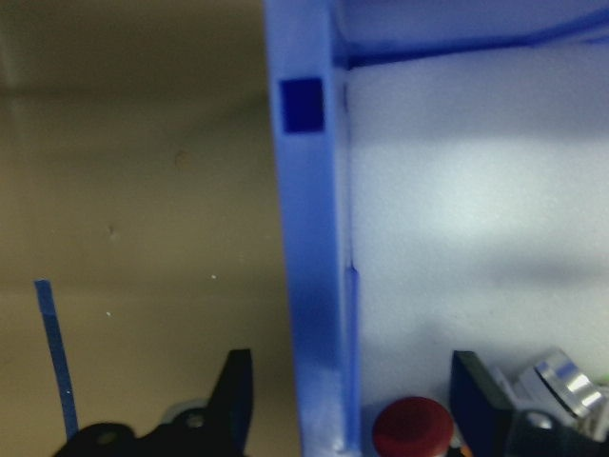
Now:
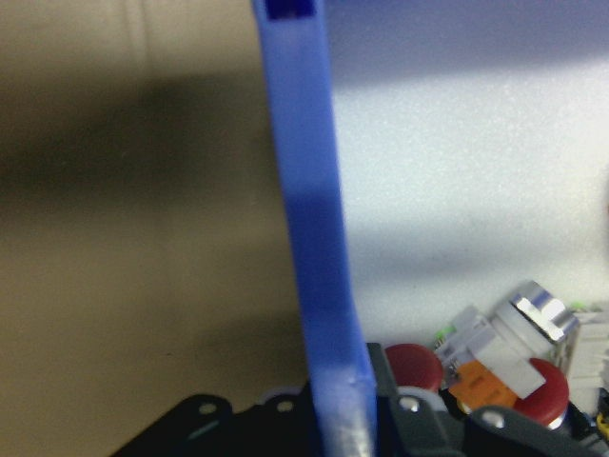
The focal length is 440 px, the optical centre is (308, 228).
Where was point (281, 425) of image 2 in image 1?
on the gripper
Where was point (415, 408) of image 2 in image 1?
on the gripper
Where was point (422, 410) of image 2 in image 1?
on the gripper
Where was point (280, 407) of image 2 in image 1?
on the gripper
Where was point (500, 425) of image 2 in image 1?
on the gripper
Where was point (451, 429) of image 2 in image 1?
on the gripper
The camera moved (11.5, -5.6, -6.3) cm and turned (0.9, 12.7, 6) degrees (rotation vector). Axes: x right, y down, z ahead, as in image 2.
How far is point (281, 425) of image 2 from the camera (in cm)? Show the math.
In image 1: it moves with the camera, so can't triangulate
Depth by eye ~ 10.9 cm
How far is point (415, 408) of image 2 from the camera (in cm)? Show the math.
In image 1: it moves with the camera, so can't triangulate
Depth by eye ~ 10.9 cm
